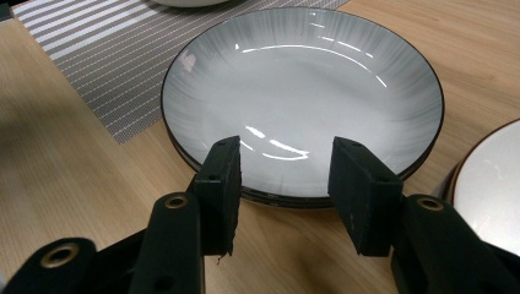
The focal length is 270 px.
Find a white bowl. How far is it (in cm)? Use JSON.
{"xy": [294, 76], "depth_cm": 21.8}
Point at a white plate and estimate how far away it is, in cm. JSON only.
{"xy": [486, 190], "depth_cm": 8.7}
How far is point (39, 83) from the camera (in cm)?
24.6
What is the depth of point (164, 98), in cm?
17.0
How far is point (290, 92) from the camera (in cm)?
20.9
